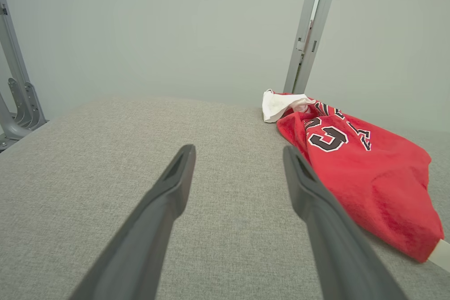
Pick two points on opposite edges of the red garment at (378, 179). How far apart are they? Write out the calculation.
Physical size ≈ 24.2 cm
Endpoints: (281, 118), (438, 217)
Size in pixels = √((438 - 281)² + (217 - 118)²) = 186 px
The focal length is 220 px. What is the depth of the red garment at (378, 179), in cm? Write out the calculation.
Depth = focal length · physical size / size in pixels = 220 · 24.2 / 186 = 28.6 cm
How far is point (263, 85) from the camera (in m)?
0.792
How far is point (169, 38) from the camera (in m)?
0.729
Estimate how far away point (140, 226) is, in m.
0.066
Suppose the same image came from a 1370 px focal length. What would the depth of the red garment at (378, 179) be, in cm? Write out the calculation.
Depth = focal length · physical size / size in pixels = 1370 · 24.2 / 186 = 178.2 cm
